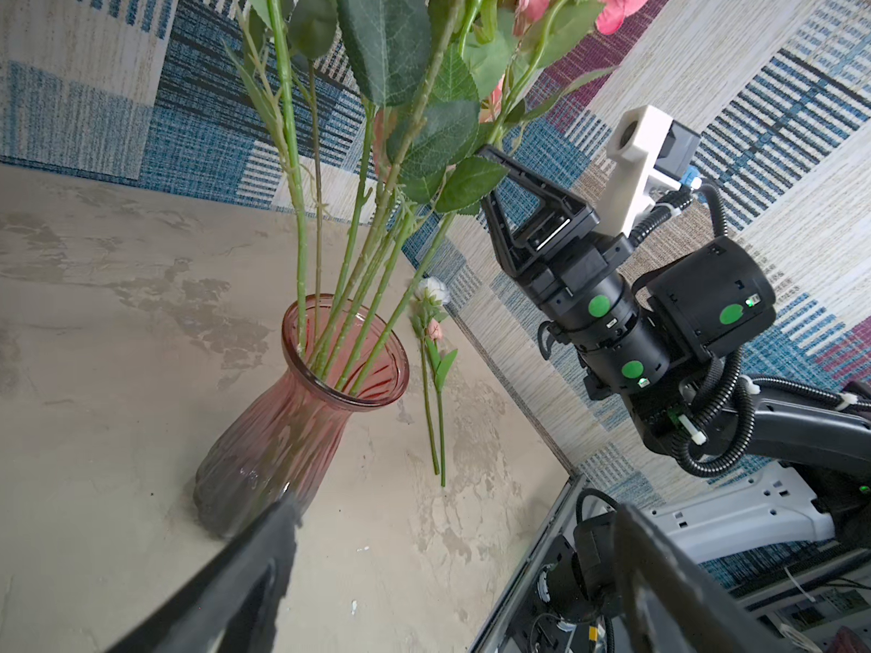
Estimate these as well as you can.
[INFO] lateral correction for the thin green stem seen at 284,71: Left: 8.0 centimeters
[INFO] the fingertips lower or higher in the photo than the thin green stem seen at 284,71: Lower
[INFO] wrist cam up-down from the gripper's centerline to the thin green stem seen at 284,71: Up: 10.7 centimeters
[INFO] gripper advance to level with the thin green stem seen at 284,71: 14.8 centimeters
